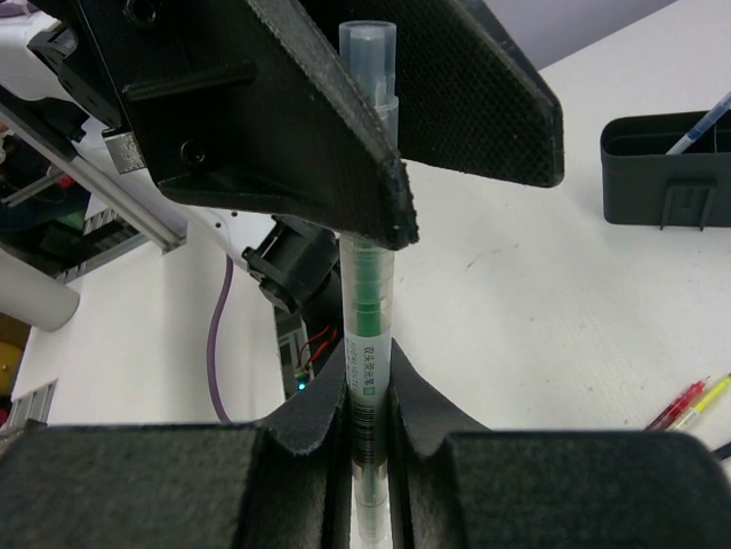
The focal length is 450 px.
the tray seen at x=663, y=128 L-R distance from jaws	26 centimetres to the right
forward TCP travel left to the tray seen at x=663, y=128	28 centimetres
